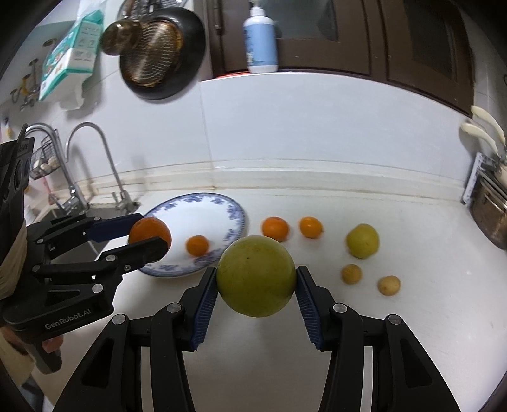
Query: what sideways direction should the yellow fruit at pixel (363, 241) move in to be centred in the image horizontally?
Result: left
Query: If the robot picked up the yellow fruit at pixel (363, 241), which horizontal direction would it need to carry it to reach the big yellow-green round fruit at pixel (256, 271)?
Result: left
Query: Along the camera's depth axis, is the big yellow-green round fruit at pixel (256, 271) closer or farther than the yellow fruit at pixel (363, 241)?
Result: closer
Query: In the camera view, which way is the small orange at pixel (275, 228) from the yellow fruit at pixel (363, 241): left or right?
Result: left
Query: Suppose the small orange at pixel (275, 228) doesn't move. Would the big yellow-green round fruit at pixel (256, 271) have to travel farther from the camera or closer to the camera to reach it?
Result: farther
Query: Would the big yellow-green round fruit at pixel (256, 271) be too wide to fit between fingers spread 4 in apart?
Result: No.
